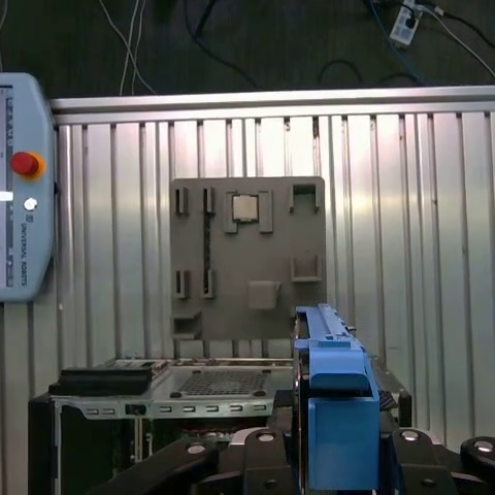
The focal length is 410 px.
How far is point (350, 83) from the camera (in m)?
1.410
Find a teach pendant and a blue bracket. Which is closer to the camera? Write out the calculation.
Teach pendant: at (8, 185), depth ≈ 52.5 cm
Blue bracket: at (333, 413), depth ≈ 12.0 cm
Comparison: 12.0 < 52.5
Answer: blue bracket
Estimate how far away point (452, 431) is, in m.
0.556
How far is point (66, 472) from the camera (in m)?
0.393
